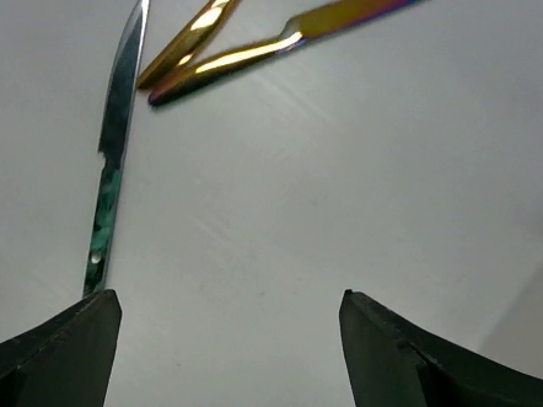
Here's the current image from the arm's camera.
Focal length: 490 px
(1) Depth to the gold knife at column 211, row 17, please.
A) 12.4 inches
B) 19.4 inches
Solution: A) 12.4 inches
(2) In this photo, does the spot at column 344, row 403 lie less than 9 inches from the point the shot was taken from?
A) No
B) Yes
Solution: A) No
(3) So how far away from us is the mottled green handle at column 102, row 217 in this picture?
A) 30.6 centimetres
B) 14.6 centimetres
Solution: A) 30.6 centimetres
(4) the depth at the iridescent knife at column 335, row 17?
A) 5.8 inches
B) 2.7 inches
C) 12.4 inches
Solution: C) 12.4 inches
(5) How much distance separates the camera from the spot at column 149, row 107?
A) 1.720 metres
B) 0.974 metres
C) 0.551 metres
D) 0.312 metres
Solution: D) 0.312 metres
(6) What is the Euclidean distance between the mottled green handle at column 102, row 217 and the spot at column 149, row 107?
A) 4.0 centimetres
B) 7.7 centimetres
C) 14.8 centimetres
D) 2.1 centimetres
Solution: B) 7.7 centimetres
